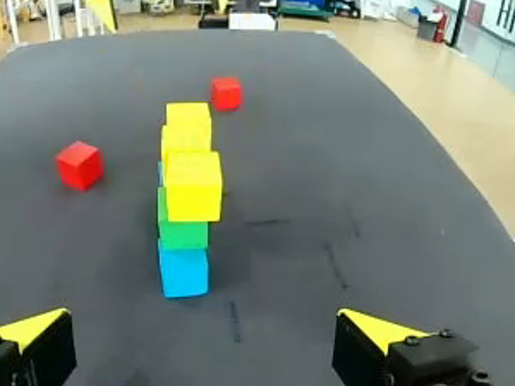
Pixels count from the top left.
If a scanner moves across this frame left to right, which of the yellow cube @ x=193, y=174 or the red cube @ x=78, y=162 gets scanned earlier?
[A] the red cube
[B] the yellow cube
[A]
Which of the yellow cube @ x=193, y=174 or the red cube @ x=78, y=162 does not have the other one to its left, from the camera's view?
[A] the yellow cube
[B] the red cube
[B]
